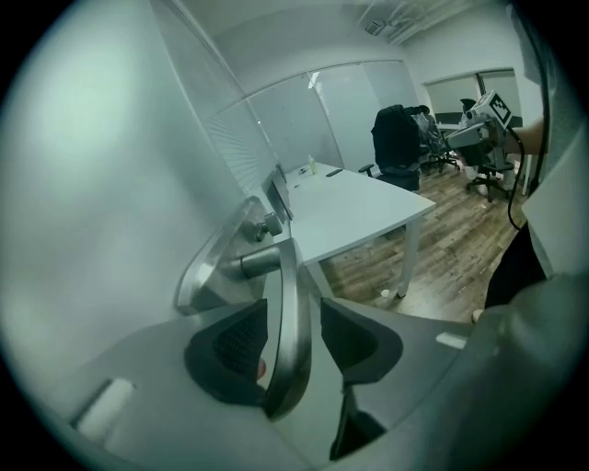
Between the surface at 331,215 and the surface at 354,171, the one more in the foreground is the surface at 331,215.
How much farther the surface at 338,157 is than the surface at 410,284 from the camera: 1.5m.
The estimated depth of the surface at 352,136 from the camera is 2.1m.
